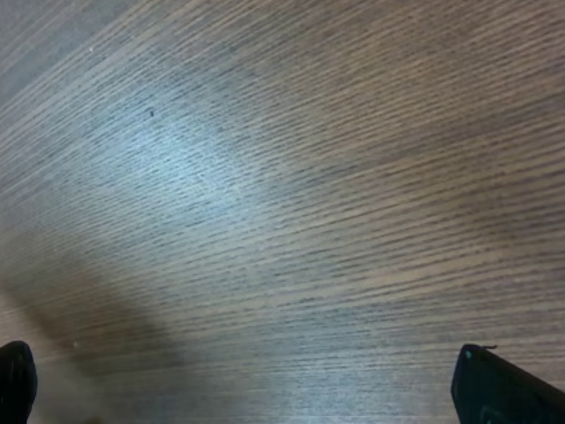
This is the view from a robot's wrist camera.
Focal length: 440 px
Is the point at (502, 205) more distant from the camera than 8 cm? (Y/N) Y
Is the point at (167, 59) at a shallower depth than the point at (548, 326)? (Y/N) N
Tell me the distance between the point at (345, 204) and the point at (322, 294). About 4.0 cm
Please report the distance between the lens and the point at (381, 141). About 16.1 cm
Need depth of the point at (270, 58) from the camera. About 16.9 cm
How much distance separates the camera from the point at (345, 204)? About 17.2 cm
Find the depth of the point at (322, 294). About 18.5 cm
